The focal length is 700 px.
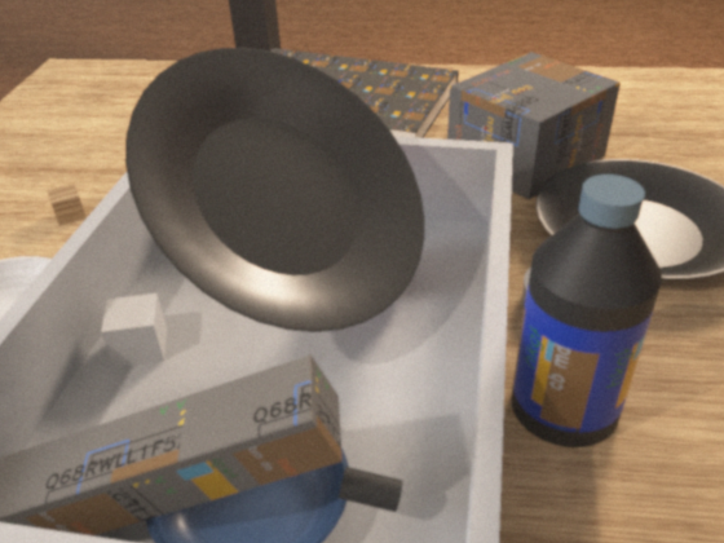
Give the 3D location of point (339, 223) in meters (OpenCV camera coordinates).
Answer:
(-0.016, -0.034, 0.497)

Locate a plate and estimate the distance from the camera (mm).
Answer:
(274, 189), 481 mm

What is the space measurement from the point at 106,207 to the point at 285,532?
277 millimetres

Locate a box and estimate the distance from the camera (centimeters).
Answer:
(535, 115), 60.9 centimeters

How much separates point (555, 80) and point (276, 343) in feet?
1.22

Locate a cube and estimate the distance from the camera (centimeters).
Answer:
(66, 204), 63.2 centimeters

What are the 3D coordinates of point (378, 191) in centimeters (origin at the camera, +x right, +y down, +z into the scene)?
(1.2, -5.8, 51.9)

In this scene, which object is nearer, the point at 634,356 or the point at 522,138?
the point at 634,356

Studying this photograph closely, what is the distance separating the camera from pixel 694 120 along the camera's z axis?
0.76m

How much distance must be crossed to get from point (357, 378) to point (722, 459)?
0.23 metres

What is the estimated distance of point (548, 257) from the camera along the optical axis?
37.7 centimetres

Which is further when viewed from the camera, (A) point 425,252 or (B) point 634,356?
(A) point 425,252

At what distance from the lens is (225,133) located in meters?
0.48

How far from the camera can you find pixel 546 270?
1.231 feet

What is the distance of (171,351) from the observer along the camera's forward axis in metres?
0.50

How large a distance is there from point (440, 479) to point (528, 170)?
325mm

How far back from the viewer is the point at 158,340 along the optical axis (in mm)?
483

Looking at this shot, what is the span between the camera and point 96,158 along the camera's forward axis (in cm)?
73.7

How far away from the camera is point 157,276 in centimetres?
57.2
